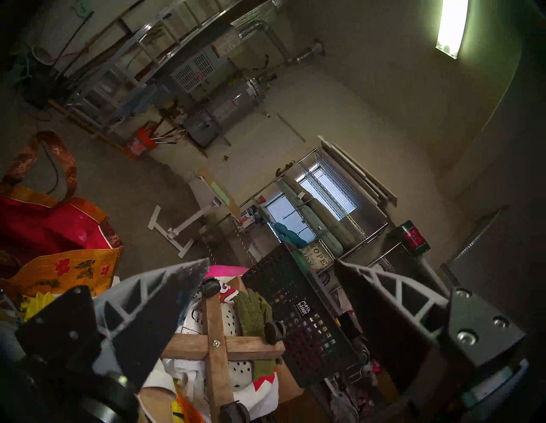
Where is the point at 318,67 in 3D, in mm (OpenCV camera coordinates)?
(845, -2426, 3403)

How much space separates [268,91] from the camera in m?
3.691

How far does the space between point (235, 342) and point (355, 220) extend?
2.229 metres

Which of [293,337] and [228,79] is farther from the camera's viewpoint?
[228,79]

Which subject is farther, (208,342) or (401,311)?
(208,342)

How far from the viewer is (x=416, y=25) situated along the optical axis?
1543mm

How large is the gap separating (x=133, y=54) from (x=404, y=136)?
3.418 metres

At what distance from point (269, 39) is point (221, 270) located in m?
3.692

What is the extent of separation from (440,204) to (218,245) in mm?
2834

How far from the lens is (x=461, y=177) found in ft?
6.169

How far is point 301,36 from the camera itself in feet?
10.417

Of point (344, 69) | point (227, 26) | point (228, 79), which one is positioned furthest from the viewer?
point (228, 79)

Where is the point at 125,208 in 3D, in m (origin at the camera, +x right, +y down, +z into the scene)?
(-1.389, 0.028, 1.847)

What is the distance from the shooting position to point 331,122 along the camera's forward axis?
3083mm

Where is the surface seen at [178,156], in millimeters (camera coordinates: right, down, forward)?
(-1520, -813, 3328)

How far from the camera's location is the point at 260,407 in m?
0.456

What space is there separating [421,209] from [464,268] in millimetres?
808

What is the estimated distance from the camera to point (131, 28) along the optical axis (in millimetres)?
1610

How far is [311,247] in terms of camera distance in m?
2.235

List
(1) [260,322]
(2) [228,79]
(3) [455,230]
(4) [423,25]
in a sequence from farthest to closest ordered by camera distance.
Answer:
1. (2) [228,79]
2. (3) [455,230]
3. (4) [423,25]
4. (1) [260,322]

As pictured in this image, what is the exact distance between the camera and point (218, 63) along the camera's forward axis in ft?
8.629

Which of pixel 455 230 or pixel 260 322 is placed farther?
pixel 455 230

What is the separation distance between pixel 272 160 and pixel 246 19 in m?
1.983
